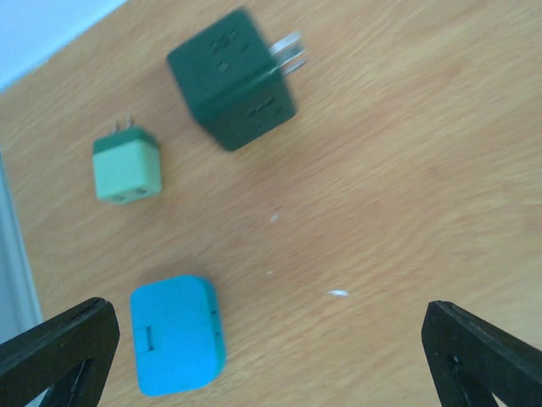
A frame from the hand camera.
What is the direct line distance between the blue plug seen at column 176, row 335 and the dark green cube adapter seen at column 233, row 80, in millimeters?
149 mm
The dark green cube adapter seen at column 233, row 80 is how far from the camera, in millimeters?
178 mm
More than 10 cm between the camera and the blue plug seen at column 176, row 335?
yes
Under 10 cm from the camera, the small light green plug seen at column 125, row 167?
no
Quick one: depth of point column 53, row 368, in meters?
0.069 m
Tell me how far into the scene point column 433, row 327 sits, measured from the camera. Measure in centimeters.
9.0 cm
